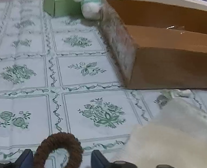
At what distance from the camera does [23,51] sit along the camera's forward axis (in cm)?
30.9

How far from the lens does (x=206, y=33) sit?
1.588 ft

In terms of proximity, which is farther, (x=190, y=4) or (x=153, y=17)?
(x=190, y=4)

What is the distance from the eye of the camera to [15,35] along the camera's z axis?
0.348 metres

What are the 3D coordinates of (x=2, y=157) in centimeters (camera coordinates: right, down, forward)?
(-9.5, 7.0, 16.6)

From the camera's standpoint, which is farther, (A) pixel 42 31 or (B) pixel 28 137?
(A) pixel 42 31

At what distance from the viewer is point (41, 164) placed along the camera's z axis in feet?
0.524

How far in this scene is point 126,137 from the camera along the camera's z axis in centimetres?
20.9

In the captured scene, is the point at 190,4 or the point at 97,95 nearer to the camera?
the point at 97,95

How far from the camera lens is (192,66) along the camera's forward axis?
0.849 feet

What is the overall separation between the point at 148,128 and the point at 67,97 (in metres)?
0.106

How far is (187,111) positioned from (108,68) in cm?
13.7

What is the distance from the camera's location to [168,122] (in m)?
0.202

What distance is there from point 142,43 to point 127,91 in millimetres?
149

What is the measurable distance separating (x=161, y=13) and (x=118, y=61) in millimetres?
212

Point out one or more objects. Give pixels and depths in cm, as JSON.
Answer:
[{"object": "floral tablecloth", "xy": [19, 48], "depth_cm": 31.5}]

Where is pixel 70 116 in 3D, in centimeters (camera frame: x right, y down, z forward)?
(-3.7, 3.6, 21.9)

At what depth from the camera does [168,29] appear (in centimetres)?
45.0
